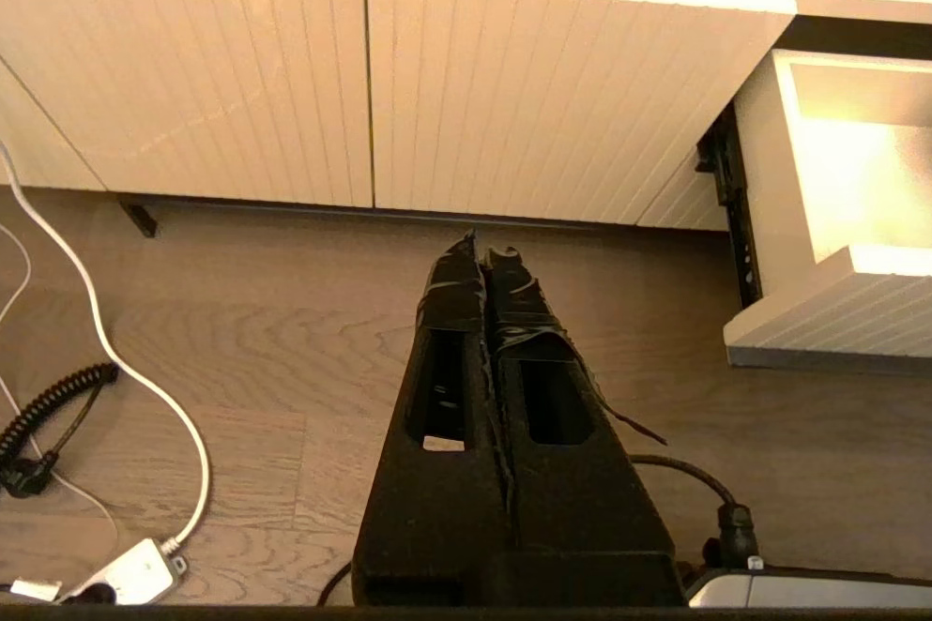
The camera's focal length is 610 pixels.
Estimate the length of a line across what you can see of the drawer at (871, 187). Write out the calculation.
Real size ≈ 23.4 cm
Edges: (871, 57), (871, 354)
Size in the image = 354 − 57 = 297 px
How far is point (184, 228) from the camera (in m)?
0.835
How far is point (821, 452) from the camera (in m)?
0.743
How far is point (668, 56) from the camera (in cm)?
46.0
